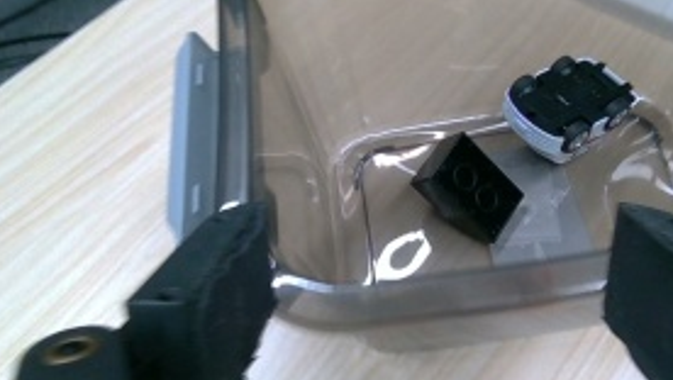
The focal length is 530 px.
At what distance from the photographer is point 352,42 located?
34.5cm

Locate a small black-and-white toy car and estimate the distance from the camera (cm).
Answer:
(571, 103), 24.9 cm

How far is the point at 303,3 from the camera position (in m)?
0.228

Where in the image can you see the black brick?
(469, 183)

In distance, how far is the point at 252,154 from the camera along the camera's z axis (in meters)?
0.156

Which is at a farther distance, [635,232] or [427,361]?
[427,361]

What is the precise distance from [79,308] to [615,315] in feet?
0.868

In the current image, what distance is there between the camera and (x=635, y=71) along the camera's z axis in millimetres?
305

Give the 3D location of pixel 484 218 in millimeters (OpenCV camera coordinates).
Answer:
(72, 14, 252)

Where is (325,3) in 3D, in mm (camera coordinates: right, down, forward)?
(-6, -126, 366)

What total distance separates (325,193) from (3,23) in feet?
4.652

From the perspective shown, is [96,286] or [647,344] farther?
[96,286]

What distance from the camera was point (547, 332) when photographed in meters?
0.238

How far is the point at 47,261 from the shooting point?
298mm

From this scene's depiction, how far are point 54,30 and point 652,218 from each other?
1505 mm

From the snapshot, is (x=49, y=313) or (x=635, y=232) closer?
(x=635, y=232)

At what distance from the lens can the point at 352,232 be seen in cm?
27.7

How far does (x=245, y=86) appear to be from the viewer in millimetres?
169

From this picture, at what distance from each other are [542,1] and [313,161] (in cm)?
20.0
